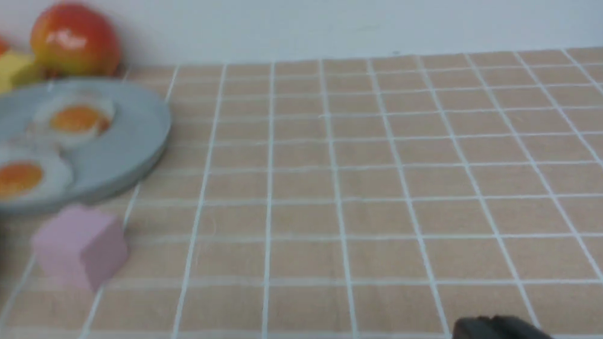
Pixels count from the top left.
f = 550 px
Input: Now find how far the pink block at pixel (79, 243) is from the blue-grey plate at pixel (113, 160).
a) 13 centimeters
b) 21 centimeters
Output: a
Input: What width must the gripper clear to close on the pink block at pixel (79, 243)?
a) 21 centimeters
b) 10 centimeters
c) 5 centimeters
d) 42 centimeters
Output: c
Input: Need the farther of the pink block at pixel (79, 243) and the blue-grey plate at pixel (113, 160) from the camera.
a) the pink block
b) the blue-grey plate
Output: b
